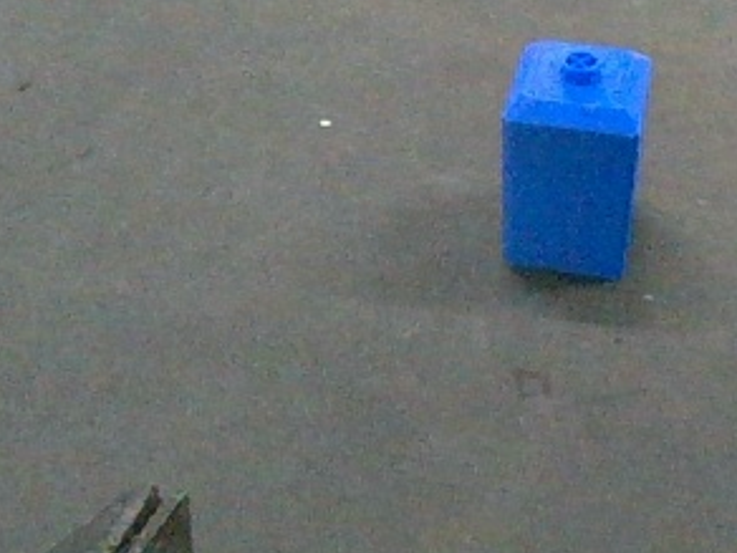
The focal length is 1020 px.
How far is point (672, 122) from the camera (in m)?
0.445
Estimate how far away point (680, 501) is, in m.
0.308
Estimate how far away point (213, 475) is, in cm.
31.3
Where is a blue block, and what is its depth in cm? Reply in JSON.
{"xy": [576, 112], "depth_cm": 33.0}
